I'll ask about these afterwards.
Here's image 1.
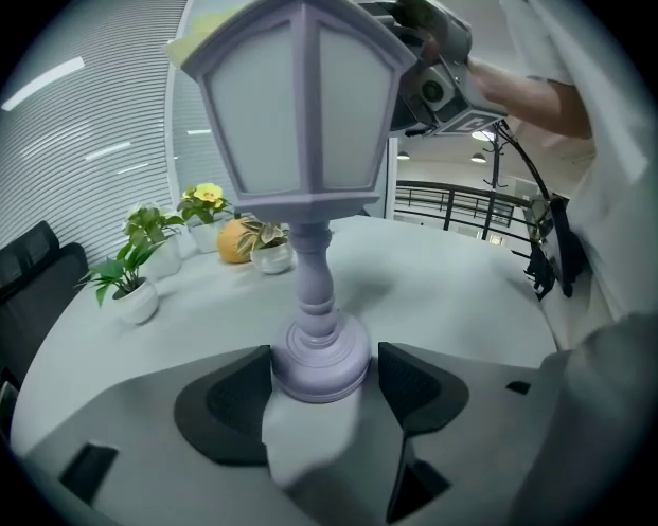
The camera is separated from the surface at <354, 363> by nine centimetres.
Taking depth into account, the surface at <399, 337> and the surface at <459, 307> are nine centimetres apart.
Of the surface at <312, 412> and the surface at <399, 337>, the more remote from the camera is the surface at <399, 337>.
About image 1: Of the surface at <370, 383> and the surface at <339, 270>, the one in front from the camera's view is the surface at <370, 383>.
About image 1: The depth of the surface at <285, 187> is four centimetres.
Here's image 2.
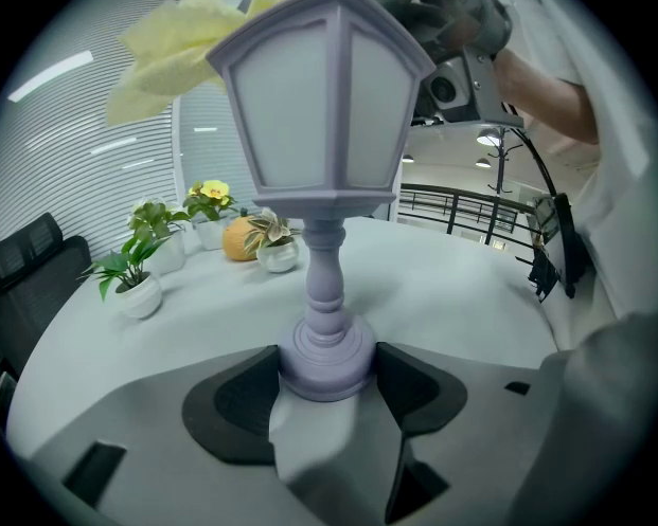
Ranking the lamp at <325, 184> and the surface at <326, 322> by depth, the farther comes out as the surface at <326, 322>.
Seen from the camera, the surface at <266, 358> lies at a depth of seven centimetres.
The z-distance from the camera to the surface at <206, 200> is twenty-six centimetres.
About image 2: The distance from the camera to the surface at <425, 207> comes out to two hundred thirty-six centimetres.
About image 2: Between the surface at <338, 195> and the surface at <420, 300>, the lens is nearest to the surface at <338, 195>.
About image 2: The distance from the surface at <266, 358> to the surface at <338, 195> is eight centimetres.
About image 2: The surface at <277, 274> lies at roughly twenty-two centimetres from the camera.
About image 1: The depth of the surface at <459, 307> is fifteen centimetres.
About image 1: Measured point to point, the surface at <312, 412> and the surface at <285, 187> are twelve centimetres apart.
